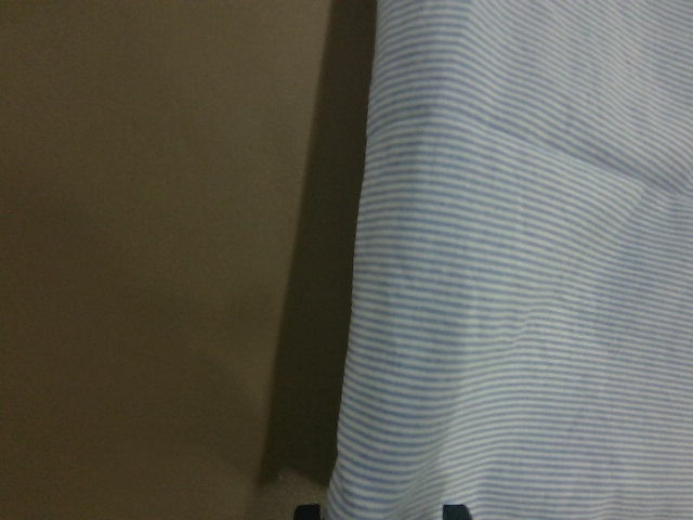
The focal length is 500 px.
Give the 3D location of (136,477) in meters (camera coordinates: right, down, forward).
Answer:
(-0.063, 0.064, 0.151)

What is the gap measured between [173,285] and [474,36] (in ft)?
0.41

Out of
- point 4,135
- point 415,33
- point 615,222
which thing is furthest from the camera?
point 615,222

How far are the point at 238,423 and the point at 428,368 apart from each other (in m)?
0.06

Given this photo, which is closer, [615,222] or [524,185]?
[524,185]

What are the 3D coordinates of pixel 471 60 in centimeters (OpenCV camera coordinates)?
(4.1, -6.7, 16.6)

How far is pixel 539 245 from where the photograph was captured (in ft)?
0.58

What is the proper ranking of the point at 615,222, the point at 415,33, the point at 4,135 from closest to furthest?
the point at 4,135
the point at 415,33
the point at 615,222

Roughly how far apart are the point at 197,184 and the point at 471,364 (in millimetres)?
105

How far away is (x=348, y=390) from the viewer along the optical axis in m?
0.16

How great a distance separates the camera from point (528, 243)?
0.570 feet

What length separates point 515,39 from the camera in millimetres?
178

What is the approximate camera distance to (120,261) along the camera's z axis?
14.8 centimetres

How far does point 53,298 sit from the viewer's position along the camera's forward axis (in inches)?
5.65

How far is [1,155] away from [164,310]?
61 mm

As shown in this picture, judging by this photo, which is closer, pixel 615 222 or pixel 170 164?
pixel 170 164

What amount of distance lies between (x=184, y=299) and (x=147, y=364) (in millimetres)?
22

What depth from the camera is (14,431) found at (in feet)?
0.46

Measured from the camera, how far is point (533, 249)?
17.5 cm

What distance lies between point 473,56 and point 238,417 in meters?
0.14

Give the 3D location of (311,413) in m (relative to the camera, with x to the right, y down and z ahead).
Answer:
(-0.012, 0.050, 0.167)

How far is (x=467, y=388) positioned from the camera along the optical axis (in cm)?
16.7
